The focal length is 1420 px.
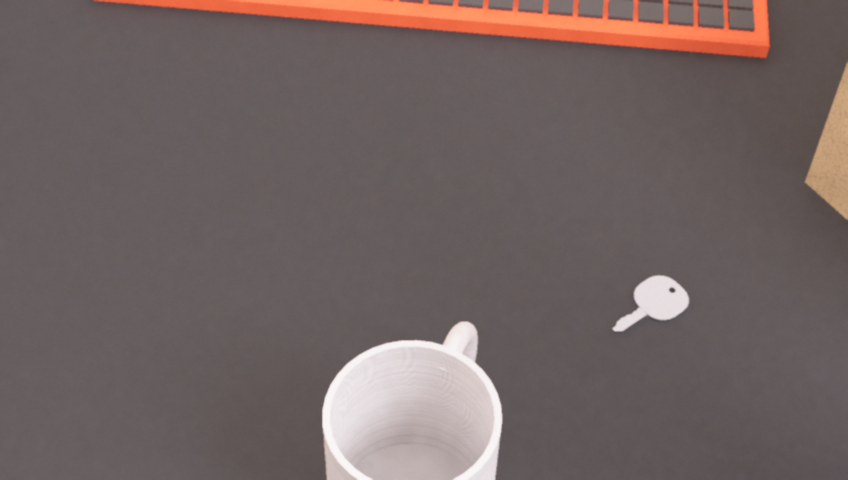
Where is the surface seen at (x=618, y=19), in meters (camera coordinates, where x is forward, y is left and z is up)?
(0.895, -0.123, 0.139)

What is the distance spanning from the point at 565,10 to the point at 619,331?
0.236m

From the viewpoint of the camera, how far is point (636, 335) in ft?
2.508

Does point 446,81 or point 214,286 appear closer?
point 214,286

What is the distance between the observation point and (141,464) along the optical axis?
711 millimetres

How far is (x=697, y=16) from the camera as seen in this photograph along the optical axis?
35.39 inches

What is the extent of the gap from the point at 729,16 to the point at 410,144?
0.732ft

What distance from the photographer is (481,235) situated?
2.640 feet

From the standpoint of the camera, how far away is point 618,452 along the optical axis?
2.362 feet

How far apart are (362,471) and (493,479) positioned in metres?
0.087

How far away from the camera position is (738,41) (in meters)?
0.887

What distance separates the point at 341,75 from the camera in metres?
0.881

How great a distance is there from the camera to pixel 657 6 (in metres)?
0.900

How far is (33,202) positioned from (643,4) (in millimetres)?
395

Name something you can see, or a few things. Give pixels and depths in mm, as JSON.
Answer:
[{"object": "key", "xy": [655, 302], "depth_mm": 775}]

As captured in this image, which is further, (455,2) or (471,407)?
(455,2)

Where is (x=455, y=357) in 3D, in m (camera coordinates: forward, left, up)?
(0.643, -0.014, -0.053)

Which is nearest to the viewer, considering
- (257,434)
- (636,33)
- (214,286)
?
(257,434)
